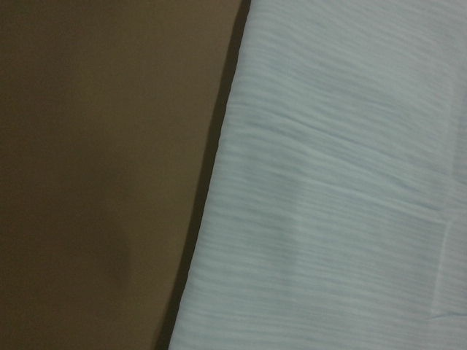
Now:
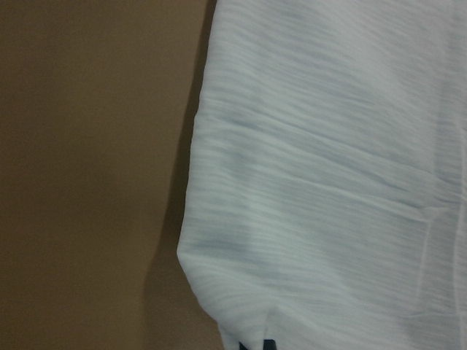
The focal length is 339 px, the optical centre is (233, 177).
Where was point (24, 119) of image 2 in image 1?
[67, 141]
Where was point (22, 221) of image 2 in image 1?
[63, 242]
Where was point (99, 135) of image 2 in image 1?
[140, 156]
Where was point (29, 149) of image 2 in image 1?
[71, 171]
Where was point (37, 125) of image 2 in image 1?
[80, 146]
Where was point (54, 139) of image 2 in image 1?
[96, 160]
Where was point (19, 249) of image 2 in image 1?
[59, 271]
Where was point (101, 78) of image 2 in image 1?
[142, 99]
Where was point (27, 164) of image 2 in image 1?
[69, 185]
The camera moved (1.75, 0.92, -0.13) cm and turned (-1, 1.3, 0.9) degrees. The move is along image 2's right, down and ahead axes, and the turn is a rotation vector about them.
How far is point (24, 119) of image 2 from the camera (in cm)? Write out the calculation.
Match in image 1: (67, 141)
Lens distortion: small
Corrected for the turn = (67, 141) rotated by (1, -1.3, -0.9) degrees = (56, 137)
Parallax in x = 56 - 24 = 32 px
Pixels from centre = 56 - 233 = -177 px
Depth = (focal length * move right - pixels from centre * move ahead) / parallax = (339 * 1.75 - (-177) * (-0.13)) / 32 = (593.25 - 23.01) / 32 = 570.24 / 32 = 17.8 cm
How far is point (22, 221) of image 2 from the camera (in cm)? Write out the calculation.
Match in image 1: (63, 242)
Lens distortion: small
Corrected for the turn = (63, 242) rotated by (1, -1.3, -0.9) degrees = (55, 239)
Parallax in x = 55 - 22 = 33 px
Pixels from centre = 55 - 233 = -178 px
Depth = (focal length * move right - pixels from centre * move ahead) / parallax = (339 * 1.75 - (-178) * (-0.13)) / 33 = (593.25 - 23.14) / 33 = 570.11 / 33 = 17.3 cm
